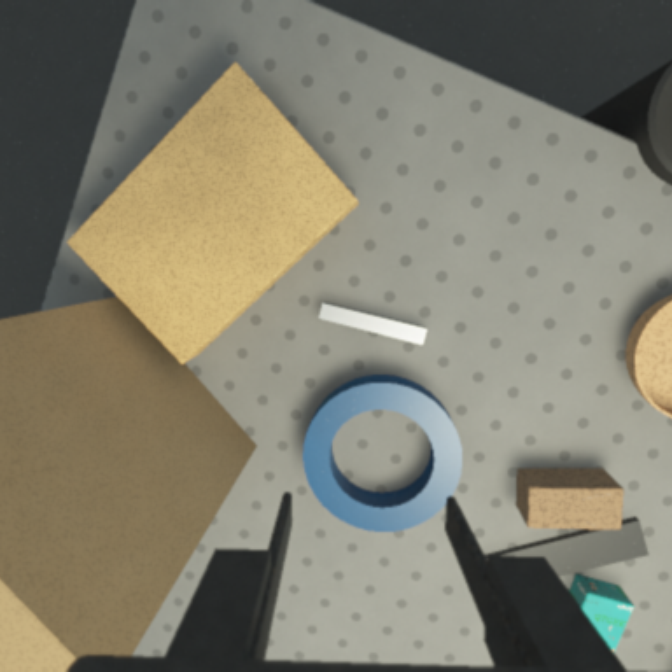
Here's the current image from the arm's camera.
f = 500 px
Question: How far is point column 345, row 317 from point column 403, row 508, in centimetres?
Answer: roughly 14.6 cm

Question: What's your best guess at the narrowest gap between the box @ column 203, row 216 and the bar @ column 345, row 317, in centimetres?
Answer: roughly 3.5 cm

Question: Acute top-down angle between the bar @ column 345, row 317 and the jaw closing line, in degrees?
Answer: roughly 13 degrees

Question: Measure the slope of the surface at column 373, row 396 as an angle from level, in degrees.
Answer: roughly 0 degrees

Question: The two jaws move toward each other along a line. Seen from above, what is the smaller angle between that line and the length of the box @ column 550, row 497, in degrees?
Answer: roughly 3 degrees

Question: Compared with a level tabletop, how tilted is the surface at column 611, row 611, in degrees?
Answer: roughly 1 degree

